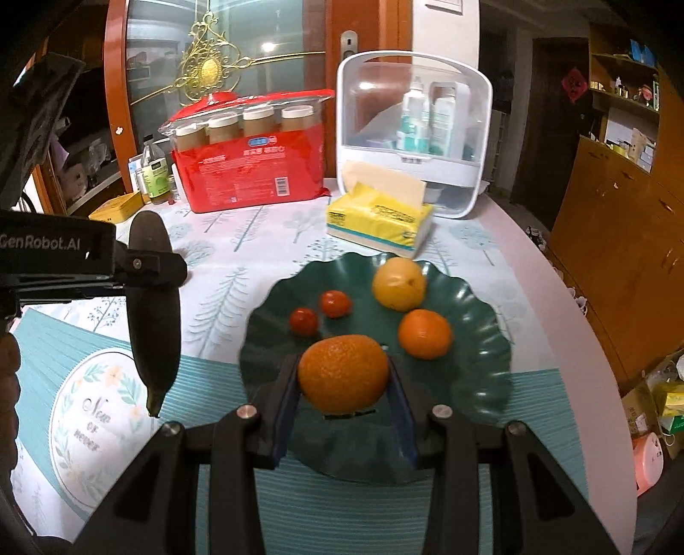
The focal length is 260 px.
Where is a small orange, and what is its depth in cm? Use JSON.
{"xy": [424, 333], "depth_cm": 20.4}
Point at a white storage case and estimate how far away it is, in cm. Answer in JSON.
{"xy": [413, 132], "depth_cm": 35.7}
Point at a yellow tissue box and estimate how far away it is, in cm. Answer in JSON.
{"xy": [376, 222], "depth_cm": 33.2}
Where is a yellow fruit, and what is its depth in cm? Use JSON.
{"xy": [399, 284], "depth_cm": 24.3}
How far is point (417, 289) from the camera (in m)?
0.25
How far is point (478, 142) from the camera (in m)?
0.33
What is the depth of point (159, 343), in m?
0.11
